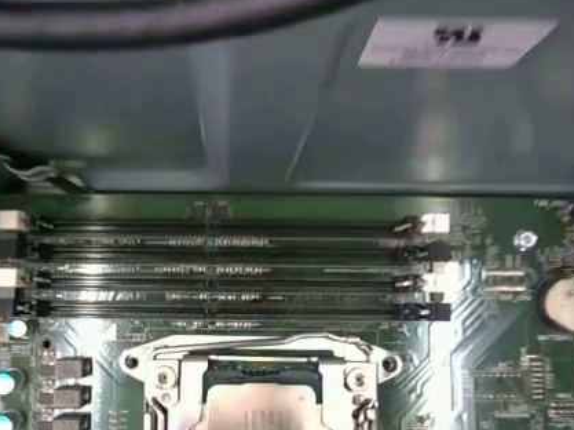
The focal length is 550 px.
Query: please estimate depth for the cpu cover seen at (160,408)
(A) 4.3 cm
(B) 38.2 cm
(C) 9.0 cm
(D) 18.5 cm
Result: D
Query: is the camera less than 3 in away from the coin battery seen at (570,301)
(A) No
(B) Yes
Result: A
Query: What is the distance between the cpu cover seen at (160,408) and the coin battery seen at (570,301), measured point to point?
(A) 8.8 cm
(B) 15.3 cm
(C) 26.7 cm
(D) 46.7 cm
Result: B
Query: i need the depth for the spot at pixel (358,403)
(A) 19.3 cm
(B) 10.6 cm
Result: A
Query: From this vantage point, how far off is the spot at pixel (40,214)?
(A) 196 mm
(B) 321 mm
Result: A
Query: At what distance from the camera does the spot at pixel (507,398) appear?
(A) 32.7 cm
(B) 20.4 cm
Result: B
